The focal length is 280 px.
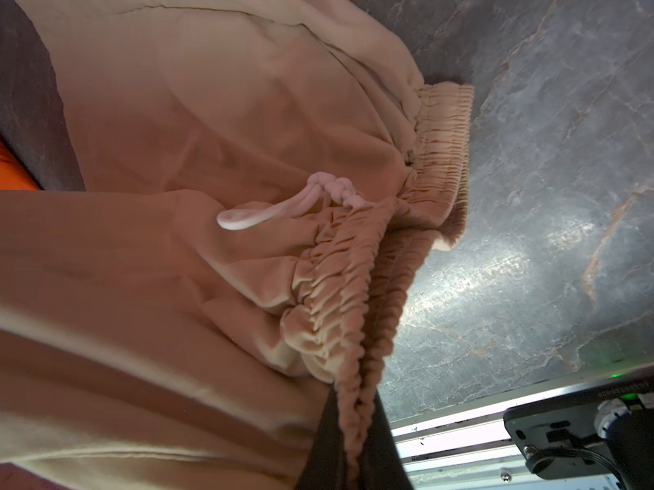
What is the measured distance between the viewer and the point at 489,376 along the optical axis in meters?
0.255

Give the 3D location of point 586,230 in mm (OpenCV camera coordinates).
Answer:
(190, -10, 186)

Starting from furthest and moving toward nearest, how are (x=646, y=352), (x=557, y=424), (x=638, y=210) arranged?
1. (x=557, y=424)
2. (x=646, y=352)
3. (x=638, y=210)

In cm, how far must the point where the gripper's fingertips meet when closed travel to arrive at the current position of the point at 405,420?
27.5

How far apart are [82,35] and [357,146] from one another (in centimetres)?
35.6

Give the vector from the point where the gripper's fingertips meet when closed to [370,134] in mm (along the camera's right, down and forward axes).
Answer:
(27, -128, 114)

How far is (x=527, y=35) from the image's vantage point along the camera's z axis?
168 millimetres

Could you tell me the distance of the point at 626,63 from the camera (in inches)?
5.96

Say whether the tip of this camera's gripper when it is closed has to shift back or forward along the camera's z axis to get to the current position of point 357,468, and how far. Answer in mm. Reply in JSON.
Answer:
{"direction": "back", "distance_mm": 32}

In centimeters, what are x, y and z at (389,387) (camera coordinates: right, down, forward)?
(7.1, 14.9, 30.8)

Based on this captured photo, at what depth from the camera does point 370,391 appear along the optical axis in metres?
0.078

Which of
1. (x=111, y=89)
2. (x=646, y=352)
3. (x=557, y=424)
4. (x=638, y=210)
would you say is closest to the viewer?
(x=638, y=210)

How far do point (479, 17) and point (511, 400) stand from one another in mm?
307

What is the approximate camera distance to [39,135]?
0.432m

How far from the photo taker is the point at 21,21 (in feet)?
1.210

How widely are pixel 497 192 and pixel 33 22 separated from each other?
54.6cm

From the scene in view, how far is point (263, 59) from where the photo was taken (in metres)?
0.240

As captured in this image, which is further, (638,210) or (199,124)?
(199,124)

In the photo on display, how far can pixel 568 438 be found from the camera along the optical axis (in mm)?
228

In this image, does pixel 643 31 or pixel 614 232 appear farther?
pixel 614 232

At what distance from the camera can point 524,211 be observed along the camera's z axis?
0.655ft

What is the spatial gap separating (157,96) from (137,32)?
5.8 centimetres

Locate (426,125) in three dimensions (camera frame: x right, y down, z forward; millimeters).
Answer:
(72, -80, 191)

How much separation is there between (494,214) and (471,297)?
7.2 centimetres

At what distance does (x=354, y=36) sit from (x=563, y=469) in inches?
15.12

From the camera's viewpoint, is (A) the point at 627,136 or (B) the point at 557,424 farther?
(B) the point at 557,424

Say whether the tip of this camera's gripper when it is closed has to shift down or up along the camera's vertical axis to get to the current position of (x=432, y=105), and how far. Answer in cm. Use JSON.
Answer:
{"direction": "up", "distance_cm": 14.1}
